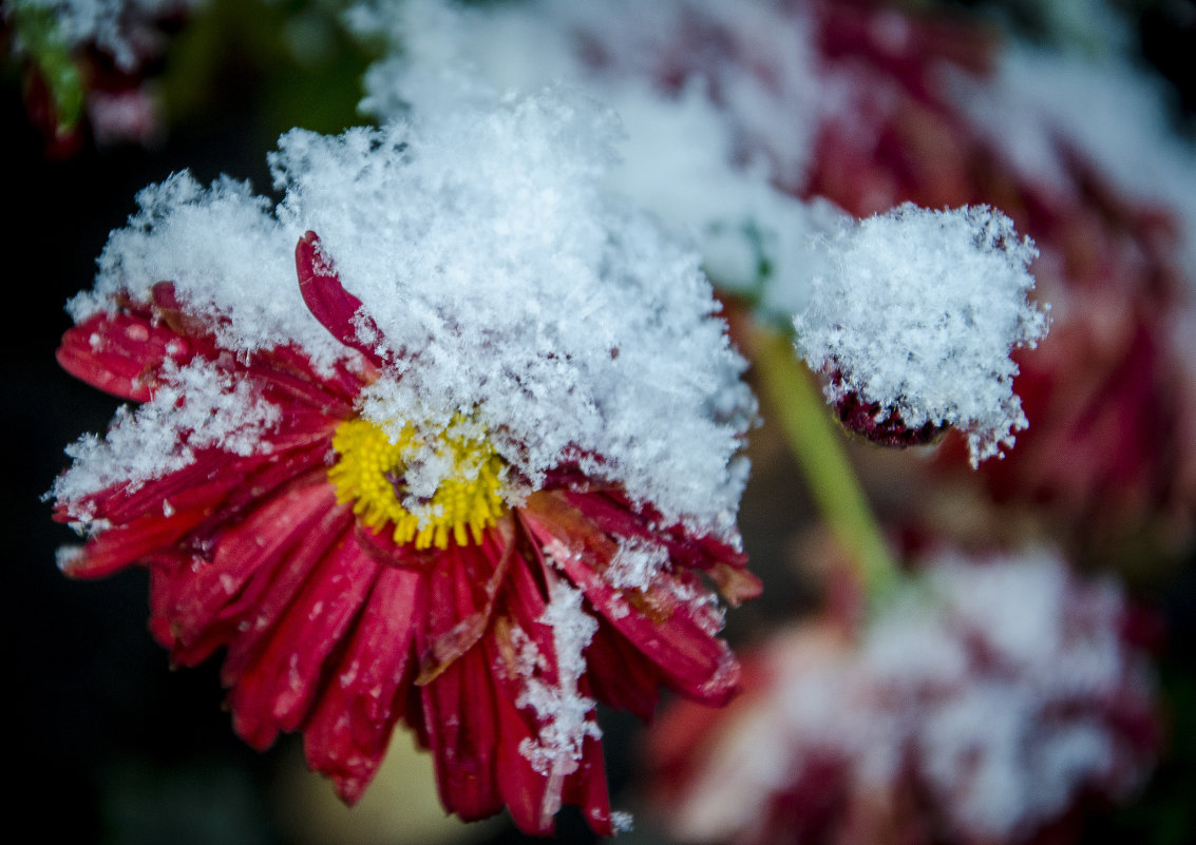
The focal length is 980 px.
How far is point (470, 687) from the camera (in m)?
0.073
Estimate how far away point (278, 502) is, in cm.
7.6
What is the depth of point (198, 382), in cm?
6.6
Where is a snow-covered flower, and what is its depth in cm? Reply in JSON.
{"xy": [423, 450], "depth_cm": 7.2}
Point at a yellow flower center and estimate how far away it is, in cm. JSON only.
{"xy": [392, 492], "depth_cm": 7.6}
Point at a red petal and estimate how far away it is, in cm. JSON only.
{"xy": [366, 688], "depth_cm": 7.3}
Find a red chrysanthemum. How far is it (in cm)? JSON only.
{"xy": [392, 587], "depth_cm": 7.6}
